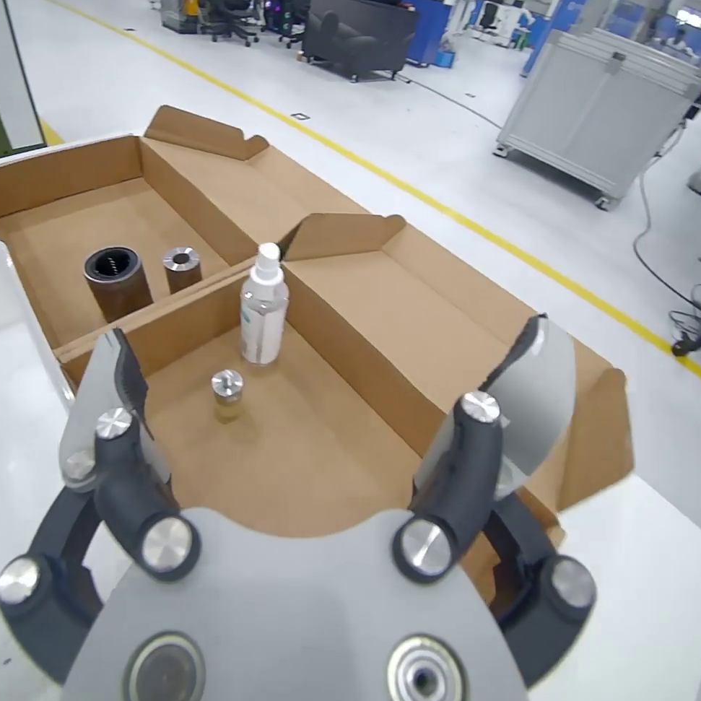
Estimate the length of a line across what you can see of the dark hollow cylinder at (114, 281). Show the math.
Real span ≈ 4.9 cm
Endpoints: (92, 292), (144, 269)
Span in the image = √((144 − 92)² + (292 − 269)²) = 57 px
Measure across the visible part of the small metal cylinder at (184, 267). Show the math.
Real span ≈ 3.6 cm
Endpoints: (166, 273), (200, 263)
Span in the image = √((200 − 166)² + (273 − 263)²) = 35 px
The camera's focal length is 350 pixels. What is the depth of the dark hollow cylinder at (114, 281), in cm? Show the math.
Depth = focal length × real span / span in the image = 350 × 4.9 / 57 = 30.1 cm
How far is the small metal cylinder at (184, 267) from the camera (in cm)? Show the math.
Depth = focal length × real span / span in the image = 350 × 3.6 / 35 = 36.0 cm
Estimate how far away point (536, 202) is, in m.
2.254
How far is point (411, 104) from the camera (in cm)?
330.6
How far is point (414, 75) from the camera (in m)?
4.270
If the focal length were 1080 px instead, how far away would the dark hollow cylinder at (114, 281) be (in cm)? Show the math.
Depth = focal length × real span / span in the image = 1080 × 4.9 / 57 = 92.8 cm
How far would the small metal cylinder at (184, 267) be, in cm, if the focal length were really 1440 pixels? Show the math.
Depth = focal length × real span / span in the image = 1440 × 3.6 / 35 = 148.1 cm
